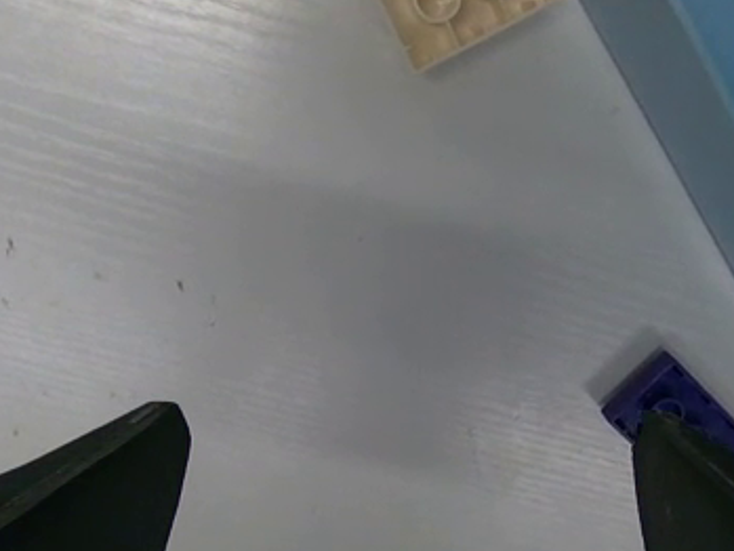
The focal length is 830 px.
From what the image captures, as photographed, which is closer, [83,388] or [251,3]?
[251,3]

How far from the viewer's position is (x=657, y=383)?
276 millimetres

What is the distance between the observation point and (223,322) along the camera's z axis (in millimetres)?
271

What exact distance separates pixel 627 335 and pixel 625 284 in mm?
19

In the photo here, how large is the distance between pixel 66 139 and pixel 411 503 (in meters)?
0.17

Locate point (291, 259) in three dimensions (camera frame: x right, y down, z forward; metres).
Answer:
(-0.024, -0.005, 0.267)

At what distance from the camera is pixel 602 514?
0.30 m

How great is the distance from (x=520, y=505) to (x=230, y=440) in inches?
4.24

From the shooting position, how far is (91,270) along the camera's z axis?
264mm

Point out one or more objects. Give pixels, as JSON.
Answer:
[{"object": "purple lego", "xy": [686, 413]}]

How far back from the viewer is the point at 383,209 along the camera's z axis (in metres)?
0.26

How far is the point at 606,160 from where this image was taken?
0.864 ft

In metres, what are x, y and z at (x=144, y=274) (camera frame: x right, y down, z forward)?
(-0.069, 0.000, 0.266)

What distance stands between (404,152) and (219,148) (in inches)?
2.21

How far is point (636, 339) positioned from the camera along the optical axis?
0.922 feet

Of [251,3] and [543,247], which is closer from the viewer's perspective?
[251,3]

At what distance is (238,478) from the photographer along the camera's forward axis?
0.29m
